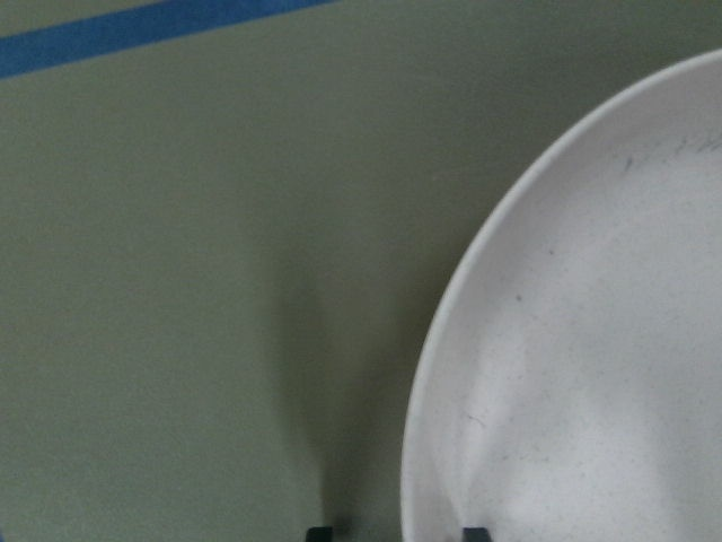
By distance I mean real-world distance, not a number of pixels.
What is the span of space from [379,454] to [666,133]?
0.128 m

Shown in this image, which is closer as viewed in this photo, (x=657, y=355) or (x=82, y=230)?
(x=82, y=230)

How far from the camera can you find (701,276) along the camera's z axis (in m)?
0.166

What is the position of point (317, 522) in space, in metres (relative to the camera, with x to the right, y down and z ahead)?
(-0.013, 0.076, 0.160)

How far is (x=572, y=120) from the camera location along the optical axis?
0.163m

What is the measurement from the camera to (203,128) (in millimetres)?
146

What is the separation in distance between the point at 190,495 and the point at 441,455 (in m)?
0.074

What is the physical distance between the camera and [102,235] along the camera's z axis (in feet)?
0.473

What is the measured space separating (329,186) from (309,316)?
0.039 m

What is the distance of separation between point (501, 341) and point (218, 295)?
0.084 m

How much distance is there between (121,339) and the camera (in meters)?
0.147

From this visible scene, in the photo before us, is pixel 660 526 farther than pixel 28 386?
Yes

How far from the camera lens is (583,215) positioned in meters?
0.157

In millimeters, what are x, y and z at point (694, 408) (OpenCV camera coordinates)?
(106, 43, 167)

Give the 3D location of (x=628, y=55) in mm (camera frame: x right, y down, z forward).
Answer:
(84, -69, 165)

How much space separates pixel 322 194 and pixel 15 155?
82 millimetres

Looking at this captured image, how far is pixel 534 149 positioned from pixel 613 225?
0.110ft

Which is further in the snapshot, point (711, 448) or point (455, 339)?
point (711, 448)

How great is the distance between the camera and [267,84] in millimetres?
148

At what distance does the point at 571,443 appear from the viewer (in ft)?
0.538

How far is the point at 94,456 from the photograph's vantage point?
14.8 centimetres
